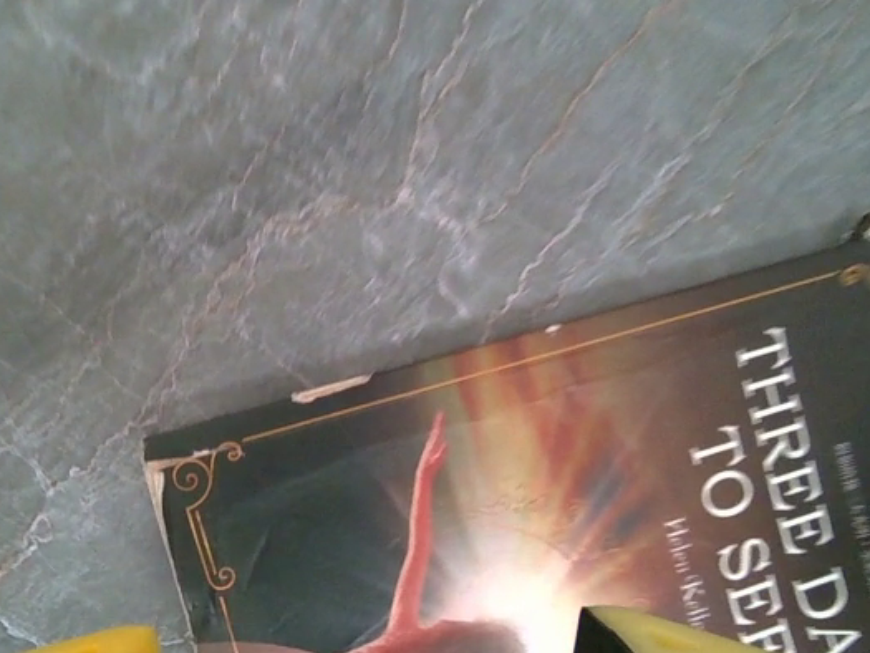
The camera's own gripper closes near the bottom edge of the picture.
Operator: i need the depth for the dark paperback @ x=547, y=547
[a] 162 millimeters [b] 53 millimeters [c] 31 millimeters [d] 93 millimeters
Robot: [a] 162 millimeters
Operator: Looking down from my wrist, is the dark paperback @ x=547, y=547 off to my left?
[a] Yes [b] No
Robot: [b] No
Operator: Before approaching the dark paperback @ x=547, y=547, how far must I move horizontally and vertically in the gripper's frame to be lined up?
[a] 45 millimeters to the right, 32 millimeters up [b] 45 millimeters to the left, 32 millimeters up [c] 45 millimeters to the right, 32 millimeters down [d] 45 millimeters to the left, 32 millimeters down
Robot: [c] 45 millimeters to the right, 32 millimeters down
